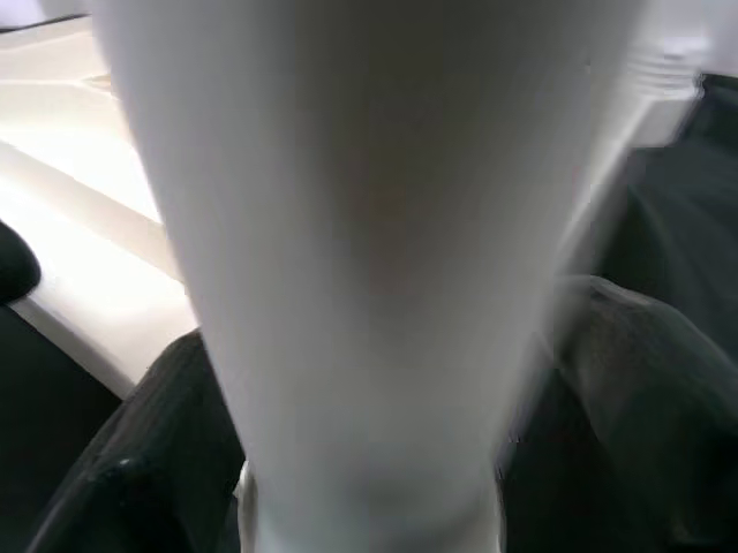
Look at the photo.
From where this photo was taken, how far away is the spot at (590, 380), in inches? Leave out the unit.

2.9

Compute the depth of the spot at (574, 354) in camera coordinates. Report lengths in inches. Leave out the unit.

3.0

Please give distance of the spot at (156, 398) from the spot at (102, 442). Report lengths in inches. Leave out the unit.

0.4

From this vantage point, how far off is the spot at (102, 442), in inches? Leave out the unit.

2.5

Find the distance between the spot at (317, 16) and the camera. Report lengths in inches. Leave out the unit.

1.2

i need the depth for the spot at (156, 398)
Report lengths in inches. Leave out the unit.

2.4

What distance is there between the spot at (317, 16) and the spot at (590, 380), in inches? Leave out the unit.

2.6

